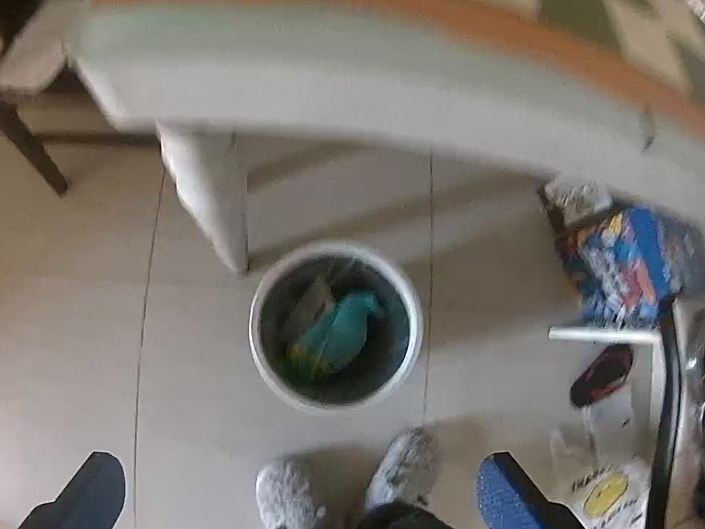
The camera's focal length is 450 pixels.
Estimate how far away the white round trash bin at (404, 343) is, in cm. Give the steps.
Physical span ≈ 24.5 cm
Edge pixels: (249, 329), (422, 322)
Apparent span = √((422 - 249)² + (329 - 322)²) = 173 px
Distance = focal length × physical span / apparent span = 450 × 24.5 / 173 = 63.7 cm
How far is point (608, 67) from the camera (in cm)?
17.9
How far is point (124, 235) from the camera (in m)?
0.86
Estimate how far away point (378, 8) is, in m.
0.17
